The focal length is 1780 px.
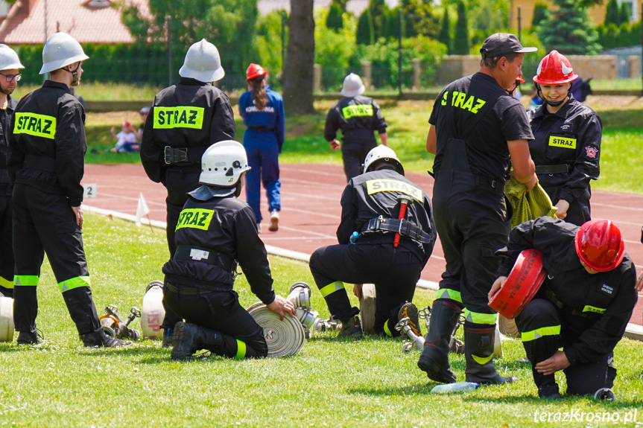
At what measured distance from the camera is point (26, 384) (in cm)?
1074

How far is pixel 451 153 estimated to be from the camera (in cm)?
1112

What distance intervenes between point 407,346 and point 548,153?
6.68 feet

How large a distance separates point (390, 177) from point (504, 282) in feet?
15.5

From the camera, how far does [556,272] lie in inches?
412

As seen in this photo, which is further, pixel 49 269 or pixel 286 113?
pixel 286 113

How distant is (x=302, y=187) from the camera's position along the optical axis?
129 ft

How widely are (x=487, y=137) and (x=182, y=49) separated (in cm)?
6055

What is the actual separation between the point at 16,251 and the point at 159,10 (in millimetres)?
63668

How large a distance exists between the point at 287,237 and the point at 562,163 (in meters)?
12.0

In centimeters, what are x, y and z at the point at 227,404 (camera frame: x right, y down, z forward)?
(-52, 105, 977)

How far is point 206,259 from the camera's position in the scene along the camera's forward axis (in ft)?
40.4

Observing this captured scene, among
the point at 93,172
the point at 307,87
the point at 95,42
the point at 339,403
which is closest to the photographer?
the point at 339,403

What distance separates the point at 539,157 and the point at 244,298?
439cm

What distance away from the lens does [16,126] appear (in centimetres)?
1341

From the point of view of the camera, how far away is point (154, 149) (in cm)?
1388

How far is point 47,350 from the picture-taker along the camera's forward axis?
13109mm

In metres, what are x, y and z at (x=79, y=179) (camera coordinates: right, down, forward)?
(-1.81, -0.26, 13.32)

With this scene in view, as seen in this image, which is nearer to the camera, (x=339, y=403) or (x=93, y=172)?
(x=339, y=403)

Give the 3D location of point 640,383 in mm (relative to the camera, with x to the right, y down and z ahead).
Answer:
(2051, 1092, 11430)

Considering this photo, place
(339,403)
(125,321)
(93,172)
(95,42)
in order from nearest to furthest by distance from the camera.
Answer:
(339,403), (125,321), (93,172), (95,42)

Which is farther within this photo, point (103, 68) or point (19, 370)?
point (103, 68)

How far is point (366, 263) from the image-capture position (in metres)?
14.3
